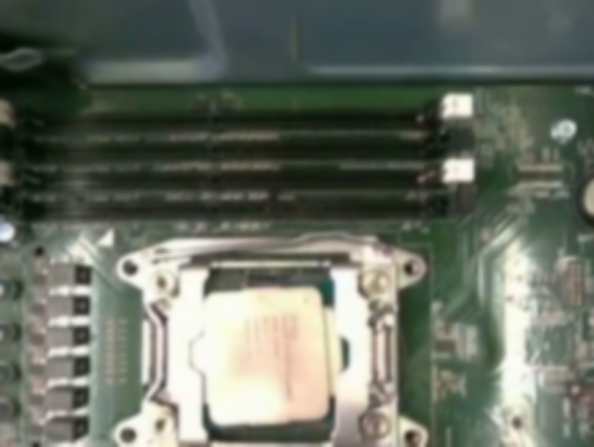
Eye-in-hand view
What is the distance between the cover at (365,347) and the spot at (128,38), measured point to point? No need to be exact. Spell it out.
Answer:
Twelve centimetres.
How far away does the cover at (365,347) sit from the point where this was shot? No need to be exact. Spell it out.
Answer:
Nineteen centimetres.
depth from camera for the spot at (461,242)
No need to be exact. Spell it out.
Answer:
Twenty centimetres.
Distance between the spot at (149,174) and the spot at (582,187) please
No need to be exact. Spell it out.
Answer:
Fourteen centimetres.
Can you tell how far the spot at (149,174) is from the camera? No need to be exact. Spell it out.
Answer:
Twenty centimetres.
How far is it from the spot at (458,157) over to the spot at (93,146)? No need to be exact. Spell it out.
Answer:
Twelve centimetres.
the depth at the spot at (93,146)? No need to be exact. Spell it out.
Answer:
Twenty centimetres.
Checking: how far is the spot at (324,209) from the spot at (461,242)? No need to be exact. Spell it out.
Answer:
Five centimetres.
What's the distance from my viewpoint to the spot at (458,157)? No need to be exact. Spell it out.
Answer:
Nineteen centimetres.
